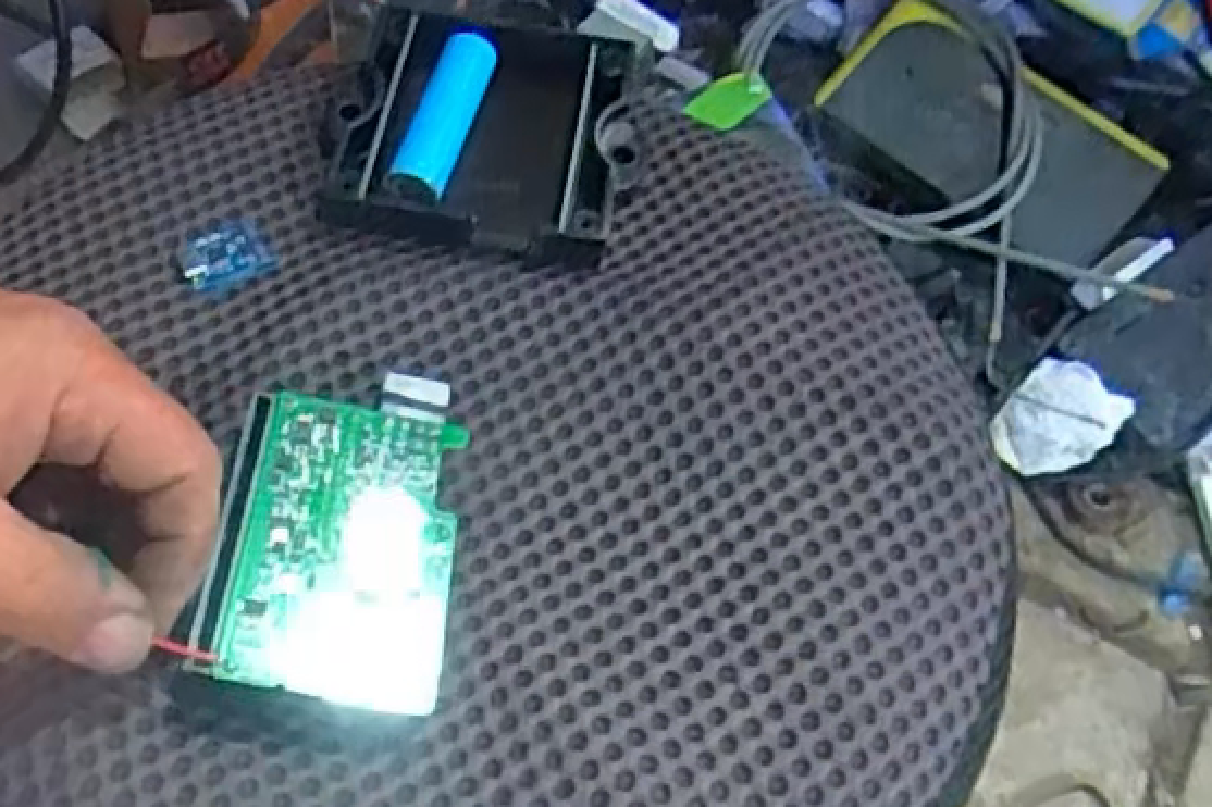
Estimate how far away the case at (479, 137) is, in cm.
41.8
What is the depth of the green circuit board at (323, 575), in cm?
31.6
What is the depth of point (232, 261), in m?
0.387
